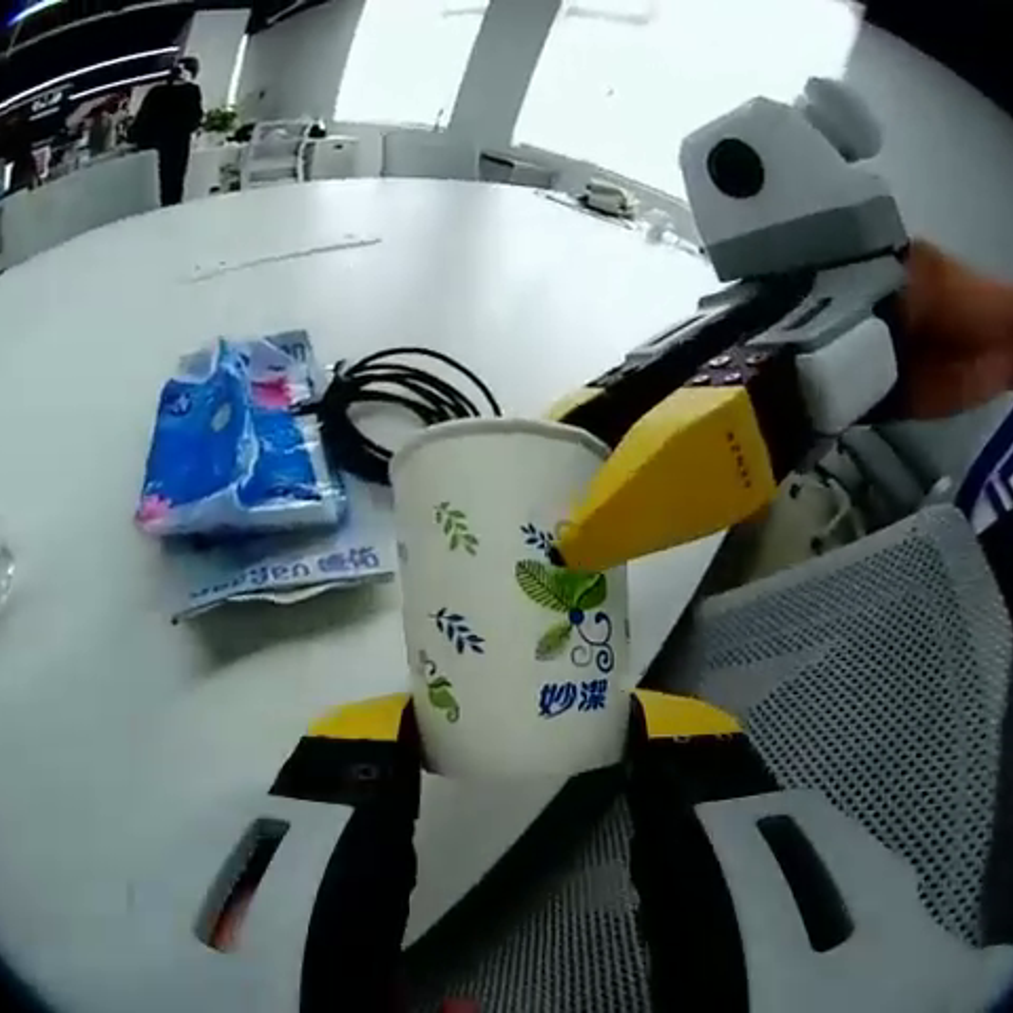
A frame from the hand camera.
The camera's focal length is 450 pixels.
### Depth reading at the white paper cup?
Approximately 8.9 centimeters.

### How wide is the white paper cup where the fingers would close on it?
Approximately 5.2 centimeters.

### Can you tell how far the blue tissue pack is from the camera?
Approximately 17.1 centimeters.

